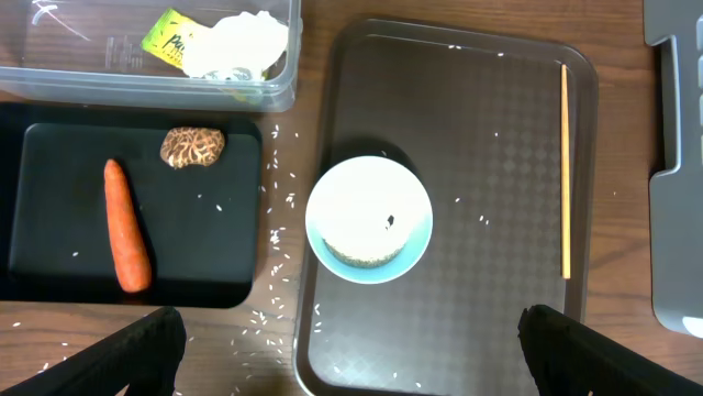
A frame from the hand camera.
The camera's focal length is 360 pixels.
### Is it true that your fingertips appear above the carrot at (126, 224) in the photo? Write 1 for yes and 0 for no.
0

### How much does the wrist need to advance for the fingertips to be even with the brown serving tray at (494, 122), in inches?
12.8

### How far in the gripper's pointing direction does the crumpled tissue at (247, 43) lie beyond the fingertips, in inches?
12.9

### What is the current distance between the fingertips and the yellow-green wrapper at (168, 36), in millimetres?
395

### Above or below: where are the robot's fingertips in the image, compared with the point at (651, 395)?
above

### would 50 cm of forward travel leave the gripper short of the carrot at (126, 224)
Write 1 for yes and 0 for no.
0

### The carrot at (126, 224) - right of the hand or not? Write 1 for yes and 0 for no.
0

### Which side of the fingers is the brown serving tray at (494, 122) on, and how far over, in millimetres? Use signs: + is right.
157

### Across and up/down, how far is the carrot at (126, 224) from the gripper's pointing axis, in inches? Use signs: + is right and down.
-8.8, 4.2

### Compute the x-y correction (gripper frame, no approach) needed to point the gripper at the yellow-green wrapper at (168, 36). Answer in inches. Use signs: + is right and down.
-7.7, -2.4

